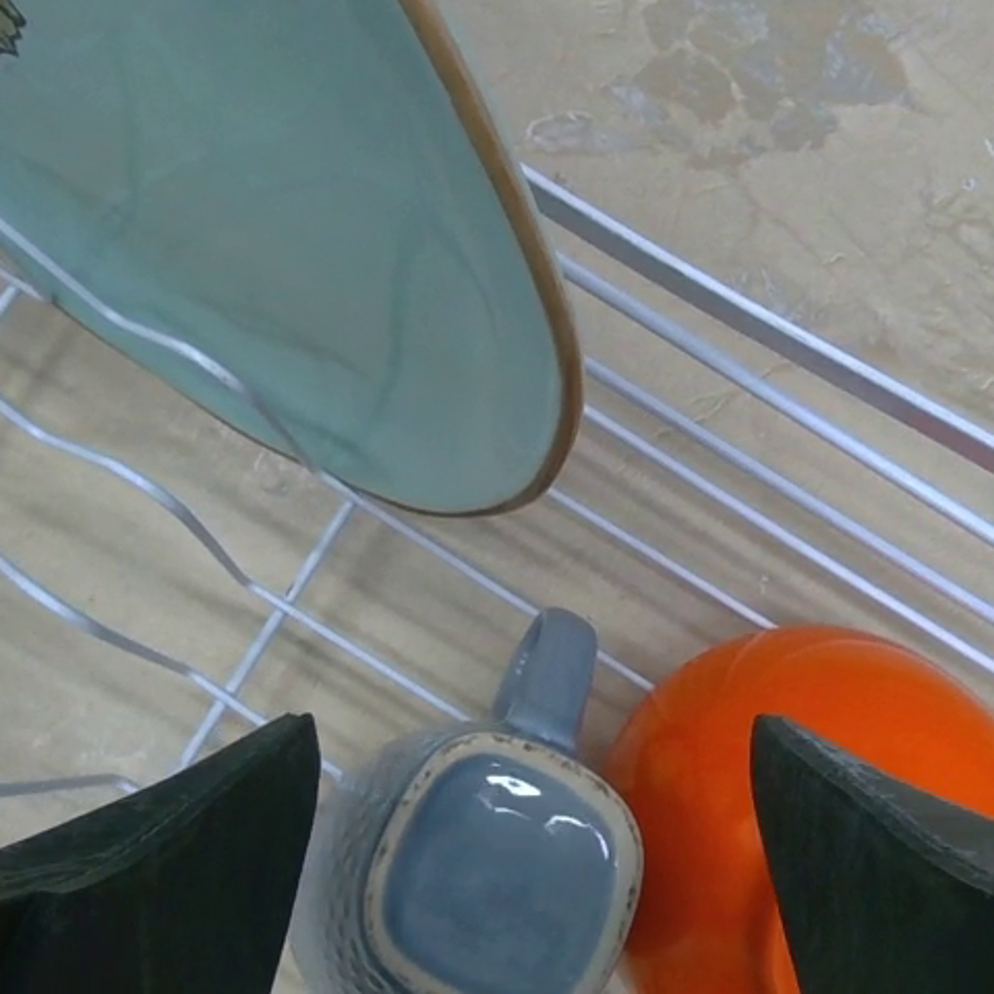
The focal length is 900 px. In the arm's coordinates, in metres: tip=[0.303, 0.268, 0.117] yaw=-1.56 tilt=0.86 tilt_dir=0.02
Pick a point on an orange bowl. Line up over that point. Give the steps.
Orange bowl: at (831, 678)
Where the gripper would land: (533, 722)
Gap right in the image ≈ 0.064 m
Gap up in the image ≈ 0.005 m
Image right, in the arm's axes = (cos(yaw), sin(yaw)) = (cos(-1.56), sin(-1.56)) = (0.011, -1.000)
Image up, in the arm's axes = (-sin(yaw), cos(yaw)) = (1.000, 0.011)
Move = gap right * image right + gap up * image up = 0.064 * (0.011, -1.000) + 0.005 * (1.000, 0.011) = (0.006, -0.064) m
New position = tip + move = (0.303, 0.268) + (0.006, -0.064) = (0.309, 0.204) m
Length of the move = sqrt(0.006^2 + (-0.064)^2) = 0.064 m
Already lined up (within 0.02 m)? 0.064 >= 0.02, so no
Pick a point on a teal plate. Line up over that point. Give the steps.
Teal plate: at (235, 166)
Where the gripper would land: (533, 722)
Gap right in the image ≈ -0.050 m
Gap up in the image ≈ 0.096 m
Image right, in the arm's axes = (cos(yaw), sin(yaw)) = (cos(-1.56), sin(-1.56)) = (0.011, -1.000)
Image up, in the arm's axes = (-sin(yaw), cos(yaw)) = (1.000, 0.011)
Move = gap right * image right + gap up * image up = -0.050 * (0.011, -1.000) + 0.096 * (1.000, 0.011) = (0.095, 0.051) m
New position = tip + move = (0.303, 0.268) + (0.095, 0.051) = (0.398, 0.319) m
Length of the move = sqrt(0.095^2 + 0.051^2) = 0.108 m
Already lined up (within 0.02 m)? 0.108 >= 0.02, so no
